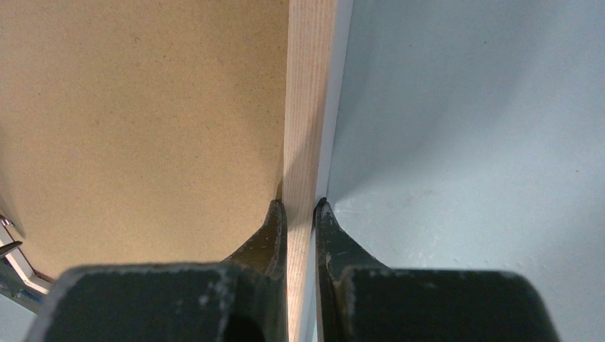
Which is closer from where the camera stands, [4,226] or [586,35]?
[586,35]

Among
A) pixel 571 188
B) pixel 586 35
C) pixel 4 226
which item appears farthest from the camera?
pixel 4 226

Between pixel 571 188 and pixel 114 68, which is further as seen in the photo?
pixel 114 68

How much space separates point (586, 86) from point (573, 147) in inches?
0.84

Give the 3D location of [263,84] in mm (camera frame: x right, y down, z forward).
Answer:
(-17, -36, 127)

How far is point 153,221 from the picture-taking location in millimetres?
203

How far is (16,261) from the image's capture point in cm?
30.4

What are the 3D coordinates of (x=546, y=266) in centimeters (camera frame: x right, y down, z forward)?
(10.4, 4.0, 13.0)

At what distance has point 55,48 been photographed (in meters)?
0.16

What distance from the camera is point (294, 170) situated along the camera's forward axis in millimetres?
125

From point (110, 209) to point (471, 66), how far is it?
0.759 feet

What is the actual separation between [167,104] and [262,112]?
52 millimetres

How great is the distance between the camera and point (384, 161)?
0.436 feet

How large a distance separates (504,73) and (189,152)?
141 millimetres

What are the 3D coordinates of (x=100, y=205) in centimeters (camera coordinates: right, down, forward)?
(-14.6, 2.4, 21.7)

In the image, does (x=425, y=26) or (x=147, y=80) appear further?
(x=147, y=80)

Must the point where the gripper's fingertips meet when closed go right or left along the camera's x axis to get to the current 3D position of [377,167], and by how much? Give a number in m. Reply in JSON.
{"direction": "right", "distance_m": 0.033}

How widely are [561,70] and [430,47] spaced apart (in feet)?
0.13

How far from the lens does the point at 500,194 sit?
4.81 inches

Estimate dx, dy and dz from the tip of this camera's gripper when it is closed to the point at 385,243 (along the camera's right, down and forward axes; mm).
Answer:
(41, 19, 6)

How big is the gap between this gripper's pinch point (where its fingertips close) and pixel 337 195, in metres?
0.02

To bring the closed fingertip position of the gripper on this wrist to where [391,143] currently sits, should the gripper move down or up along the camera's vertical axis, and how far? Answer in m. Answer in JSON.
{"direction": "up", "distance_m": 0.029}

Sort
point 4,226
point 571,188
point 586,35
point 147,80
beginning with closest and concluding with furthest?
1. point 586,35
2. point 571,188
3. point 147,80
4. point 4,226

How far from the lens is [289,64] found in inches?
4.20

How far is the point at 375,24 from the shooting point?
107 mm

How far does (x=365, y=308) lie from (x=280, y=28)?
0.11m

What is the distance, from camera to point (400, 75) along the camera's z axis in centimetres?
11.3
